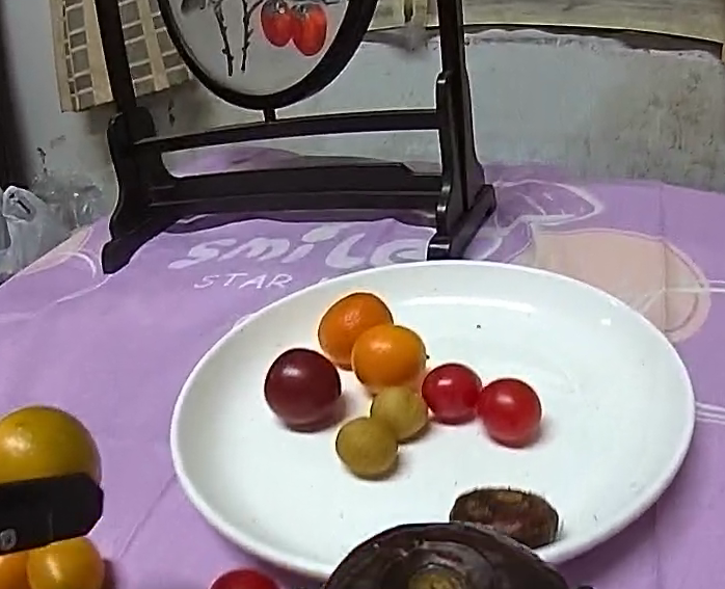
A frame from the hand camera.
Is it the spot at pixel (584, 417) or the spot at pixel (51, 393) that's closer to the camera?
spot at pixel (584, 417)
Would you say the spot at pixel (267, 24) sits under 28 cm away from the camera? Answer yes or no.
No.
Is the spot at pixel (558, 228) further away from the camera than the spot at pixel (87, 549)? Answer yes or no.
Yes.
what depth is the spot at pixel (665, 47) at
In centimeters, please. Roughly is fine. Digits only.
91
Camera distance of the spot at pixel (302, 582) in centimeters? Roughly is fine. Digits only.
24
Distance between the spot at pixel (51, 393) and the spot at pixel (558, 228) please
In centimeters, please. Roughly is fine. Digits only.
40
